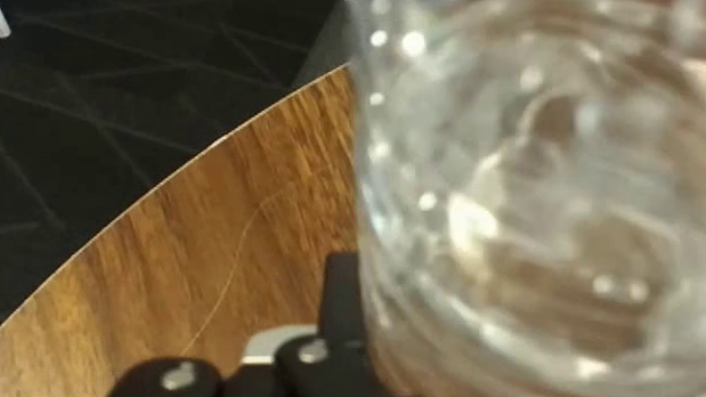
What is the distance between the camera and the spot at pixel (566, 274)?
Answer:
4.7 in.
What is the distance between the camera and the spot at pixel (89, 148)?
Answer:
56.0 in.
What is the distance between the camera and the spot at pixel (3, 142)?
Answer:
56.2 in.
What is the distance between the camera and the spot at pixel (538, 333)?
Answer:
4.8 in.
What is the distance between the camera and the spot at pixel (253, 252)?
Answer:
9.6 in.
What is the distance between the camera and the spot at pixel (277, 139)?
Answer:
10.4 in.
